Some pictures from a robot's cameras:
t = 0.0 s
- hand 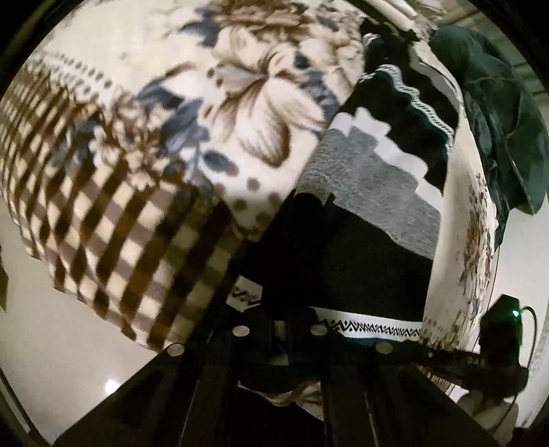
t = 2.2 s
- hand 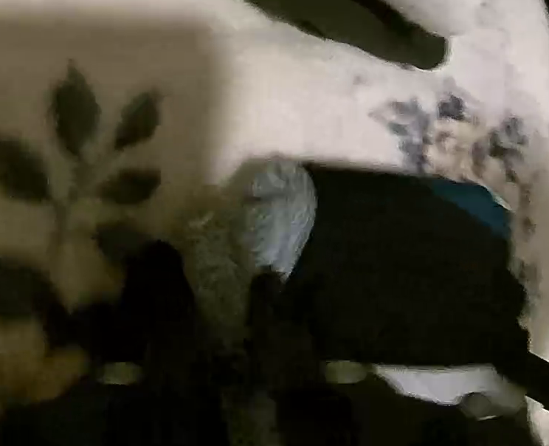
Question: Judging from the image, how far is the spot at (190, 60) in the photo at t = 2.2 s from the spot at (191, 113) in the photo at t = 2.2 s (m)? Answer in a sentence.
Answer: My estimate is 0.017 metres.

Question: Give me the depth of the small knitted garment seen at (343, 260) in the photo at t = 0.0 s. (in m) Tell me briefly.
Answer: 0.146 metres from the camera.

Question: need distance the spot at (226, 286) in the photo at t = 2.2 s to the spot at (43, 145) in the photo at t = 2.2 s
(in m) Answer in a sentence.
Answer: I'd say 0.064 metres.

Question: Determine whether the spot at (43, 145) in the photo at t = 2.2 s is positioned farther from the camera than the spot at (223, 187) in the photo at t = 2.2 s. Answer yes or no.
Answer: No

